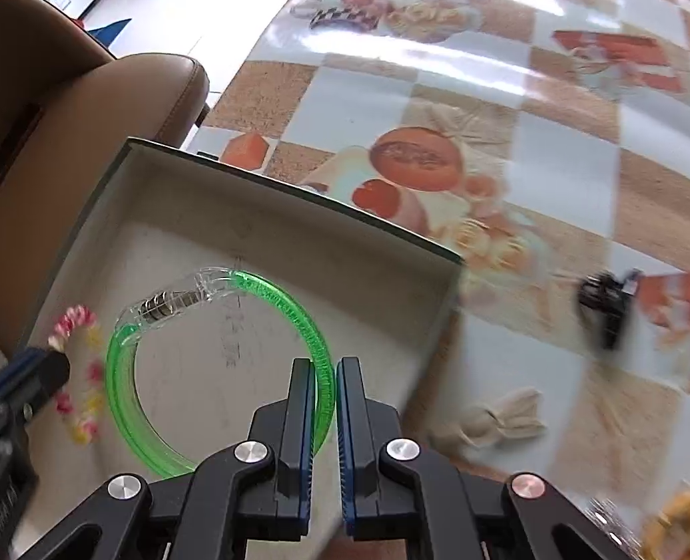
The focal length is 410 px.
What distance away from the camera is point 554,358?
6.86 inches

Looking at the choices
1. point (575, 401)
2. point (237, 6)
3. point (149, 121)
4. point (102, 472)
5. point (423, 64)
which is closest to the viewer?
point (575, 401)

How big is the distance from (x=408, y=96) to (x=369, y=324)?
0.139 metres

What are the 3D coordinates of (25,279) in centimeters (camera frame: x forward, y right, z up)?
(40.7, -40.6, -0.2)

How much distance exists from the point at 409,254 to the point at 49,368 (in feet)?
0.566

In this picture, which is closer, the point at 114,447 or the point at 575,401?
the point at 575,401

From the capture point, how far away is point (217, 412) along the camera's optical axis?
7.55 inches

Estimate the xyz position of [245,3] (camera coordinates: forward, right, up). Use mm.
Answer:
(1138, -328, 945)

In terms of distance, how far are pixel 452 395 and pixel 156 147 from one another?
0.666ft

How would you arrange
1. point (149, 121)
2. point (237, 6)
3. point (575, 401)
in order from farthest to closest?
point (237, 6), point (149, 121), point (575, 401)

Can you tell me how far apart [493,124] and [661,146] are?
115 millimetres

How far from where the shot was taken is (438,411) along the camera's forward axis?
0.178 metres

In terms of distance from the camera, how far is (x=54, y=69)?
490 mm

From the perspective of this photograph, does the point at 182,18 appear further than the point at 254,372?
Yes

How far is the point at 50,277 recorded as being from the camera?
20.0 centimetres

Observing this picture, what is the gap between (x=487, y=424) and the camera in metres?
0.170

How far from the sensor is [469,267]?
0.639 ft

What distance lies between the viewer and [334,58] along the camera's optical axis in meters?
0.247

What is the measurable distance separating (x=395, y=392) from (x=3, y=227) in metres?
0.605

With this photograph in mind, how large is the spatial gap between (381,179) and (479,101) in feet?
0.263

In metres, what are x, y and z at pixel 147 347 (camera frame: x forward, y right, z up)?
(0.208, -0.110, -0.039)

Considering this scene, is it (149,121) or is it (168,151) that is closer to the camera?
(168,151)

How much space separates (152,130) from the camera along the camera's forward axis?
43.8cm
